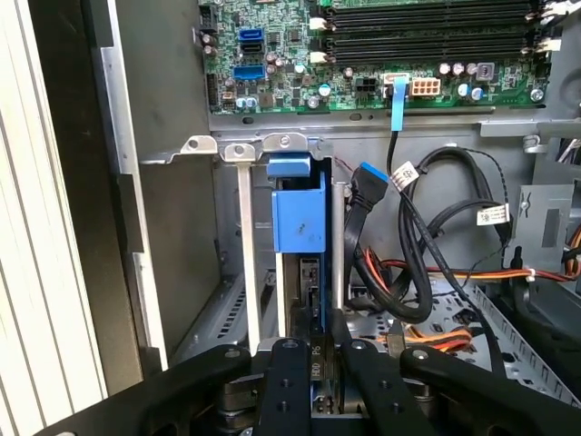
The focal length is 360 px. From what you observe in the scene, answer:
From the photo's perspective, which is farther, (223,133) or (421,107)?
(223,133)

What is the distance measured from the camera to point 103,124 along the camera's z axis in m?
0.129

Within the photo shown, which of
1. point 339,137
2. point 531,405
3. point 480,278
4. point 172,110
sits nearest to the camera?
point 531,405

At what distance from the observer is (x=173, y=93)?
21.1 cm

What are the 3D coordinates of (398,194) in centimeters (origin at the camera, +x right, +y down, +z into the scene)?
(8.7, -2.2, 29.3)

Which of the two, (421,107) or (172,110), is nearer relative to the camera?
(172,110)

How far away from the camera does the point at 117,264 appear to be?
143mm

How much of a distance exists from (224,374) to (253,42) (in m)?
0.233

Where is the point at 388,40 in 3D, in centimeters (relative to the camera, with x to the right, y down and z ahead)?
(6.7, -12.6, 24.6)

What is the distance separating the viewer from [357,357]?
0.366ft

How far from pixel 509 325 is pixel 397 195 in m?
0.122

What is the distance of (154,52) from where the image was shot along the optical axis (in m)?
0.183

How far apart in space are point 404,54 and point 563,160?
0.424 feet

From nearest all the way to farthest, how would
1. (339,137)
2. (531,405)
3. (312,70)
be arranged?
(531,405) < (312,70) < (339,137)

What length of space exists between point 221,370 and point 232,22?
24.6 cm

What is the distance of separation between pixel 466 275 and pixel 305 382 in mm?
189

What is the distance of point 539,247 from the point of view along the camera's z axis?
0.240 meters

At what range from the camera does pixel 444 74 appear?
0.248 m

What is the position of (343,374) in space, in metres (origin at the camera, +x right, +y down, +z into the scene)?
(0.016, 0.047, 0.111)

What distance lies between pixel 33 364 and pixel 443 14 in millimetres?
510

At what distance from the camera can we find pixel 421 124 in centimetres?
27.5

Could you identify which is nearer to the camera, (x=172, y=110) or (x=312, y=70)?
(x=172, y=110)

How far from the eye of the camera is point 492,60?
0.247m
